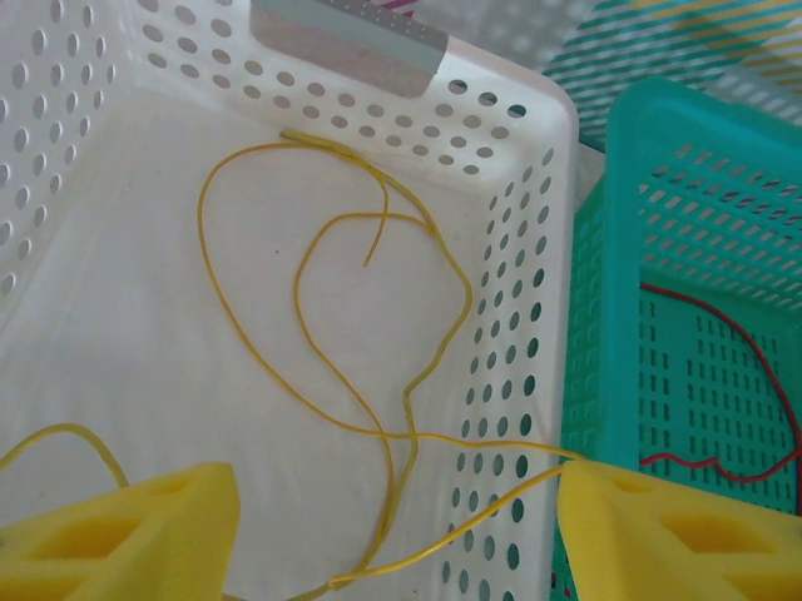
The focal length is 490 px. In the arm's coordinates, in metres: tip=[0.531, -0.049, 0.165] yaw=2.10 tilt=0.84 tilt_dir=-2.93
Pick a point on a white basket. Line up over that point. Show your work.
White basket: at (526, 251)
Going straight down, the gripper lands at: (296, 480)
Offset right in the picture ≈ 0.087 m
Offset up in the picture ≈ 0.094 m
Picture right, in the arm's axes = (cos(yaw), sin(yaw)) = (cos(2.10), sin(2.10)) = (-0.505, 0.863)
Picture up, in the arm's axes = (-sin(yaw), cos(yaw)) = (-0.863, -0.505)
Move = offset right * picture right + offset up * picture up = 0.087 * (-0.505, 0.863) + 0.094 * (-0.863, -0.505) = (-0.125, 0.028) m
Target = tip + move = (0.531, -0.049) + (-0.125, 0.028) = (0.406, -0.021) m
Distance to move = sqrt((-0.125)^2 + 0.028^2) = 0.128 m
Lined up already (within 0.02 m)? 0.128 >= 0.02, so no
